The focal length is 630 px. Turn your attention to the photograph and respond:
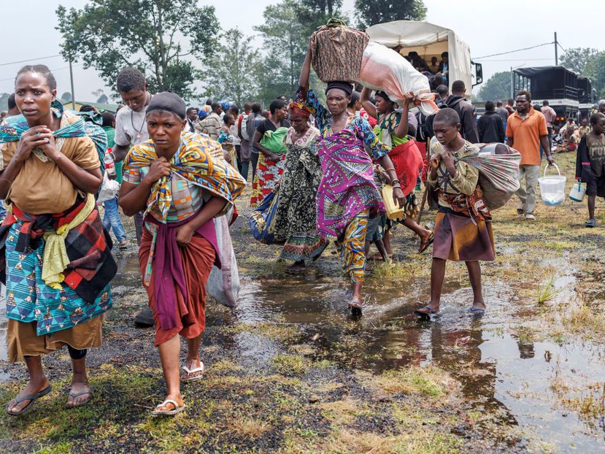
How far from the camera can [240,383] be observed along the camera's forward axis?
12.7 feet

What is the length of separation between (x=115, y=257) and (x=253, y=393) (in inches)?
192

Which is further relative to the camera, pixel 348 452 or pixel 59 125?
pixel 59 125

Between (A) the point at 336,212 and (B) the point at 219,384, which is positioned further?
(A) the point at 336,212

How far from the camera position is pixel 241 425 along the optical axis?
3.28 metres

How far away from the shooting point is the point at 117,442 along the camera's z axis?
3.13m

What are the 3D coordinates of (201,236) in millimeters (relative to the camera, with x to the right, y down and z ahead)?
(-586, 53, 3626)

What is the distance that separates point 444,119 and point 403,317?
1656 millimetres

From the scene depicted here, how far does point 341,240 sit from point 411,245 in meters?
3.07

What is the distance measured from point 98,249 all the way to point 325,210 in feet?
8.12

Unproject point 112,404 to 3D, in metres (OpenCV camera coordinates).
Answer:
(-1.10, 1.03, 3.60)

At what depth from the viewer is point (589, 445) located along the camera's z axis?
9.85ft

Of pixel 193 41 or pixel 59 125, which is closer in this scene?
pixel 59 125

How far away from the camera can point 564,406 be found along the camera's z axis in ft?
11.2

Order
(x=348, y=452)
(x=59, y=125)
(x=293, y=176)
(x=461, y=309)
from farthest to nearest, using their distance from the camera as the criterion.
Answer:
(x=293, y=176) > (x=461, y=309) > (x=59, y=125) > (x=348, y=452)

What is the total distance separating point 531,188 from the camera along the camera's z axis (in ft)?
34.3

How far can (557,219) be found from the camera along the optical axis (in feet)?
34.0

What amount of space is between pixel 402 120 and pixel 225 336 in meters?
3.13

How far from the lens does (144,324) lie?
202 inches

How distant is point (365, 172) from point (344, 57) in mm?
1008

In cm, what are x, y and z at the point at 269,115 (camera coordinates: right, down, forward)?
(-51, -173, 973)

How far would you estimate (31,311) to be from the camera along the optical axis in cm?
333

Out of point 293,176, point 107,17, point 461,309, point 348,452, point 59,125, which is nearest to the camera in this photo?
point 348,452
